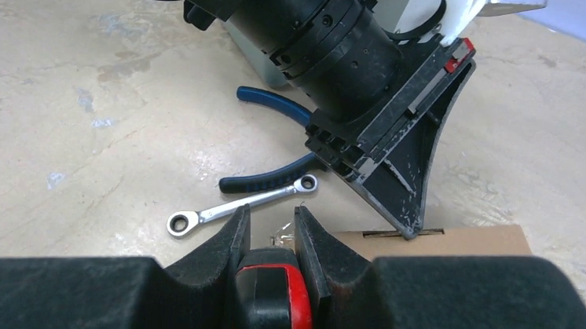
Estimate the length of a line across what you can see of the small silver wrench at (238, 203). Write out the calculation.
Real size ~ 13.8 cm
Endpoints: (168, 228), (315, 177)
Apparent size = sqrt((315 - 168)**2 + (228 - 177)**2) = 156 px
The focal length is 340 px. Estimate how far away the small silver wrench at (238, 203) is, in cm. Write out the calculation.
Distance from the camera = focal length * real size / apparent size = 340 * 13.8 / 156 = 30.1 cm
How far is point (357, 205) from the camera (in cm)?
31.4
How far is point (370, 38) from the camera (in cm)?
17.5
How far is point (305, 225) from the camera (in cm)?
11.5
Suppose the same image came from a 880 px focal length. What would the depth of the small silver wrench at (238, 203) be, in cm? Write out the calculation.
Distance from the camera = focal length * real size / apparent size = 880 * 13.8 / 156 = 77.8 cm
